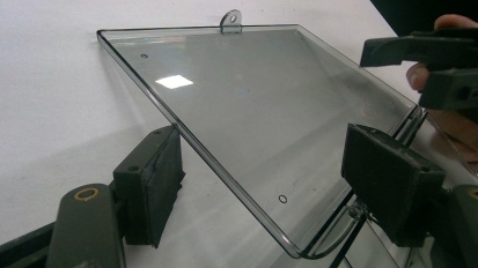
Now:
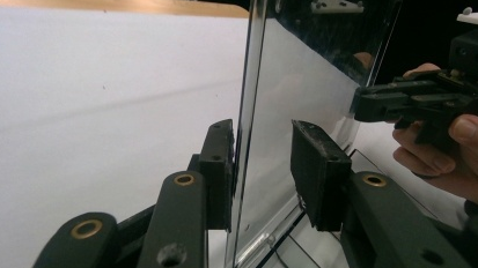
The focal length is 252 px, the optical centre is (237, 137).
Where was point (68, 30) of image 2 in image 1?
out of view
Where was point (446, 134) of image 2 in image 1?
out of view
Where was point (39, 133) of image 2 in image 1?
out of view
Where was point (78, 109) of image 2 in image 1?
out of view
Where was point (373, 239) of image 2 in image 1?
on the gripper
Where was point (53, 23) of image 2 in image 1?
out of view
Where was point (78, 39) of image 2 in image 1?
out of view
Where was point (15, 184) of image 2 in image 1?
out of view
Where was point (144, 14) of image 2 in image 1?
out of view
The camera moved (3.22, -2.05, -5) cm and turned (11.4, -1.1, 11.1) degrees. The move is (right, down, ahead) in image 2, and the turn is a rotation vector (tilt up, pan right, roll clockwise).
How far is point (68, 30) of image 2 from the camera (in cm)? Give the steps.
Match in image 1: out of view, so can't triangulate
Depth ≈ 26.0 cm
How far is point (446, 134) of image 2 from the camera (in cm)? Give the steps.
Match in image 1: out of view, so can't triangulate
Depth ≈ 23.6 cm
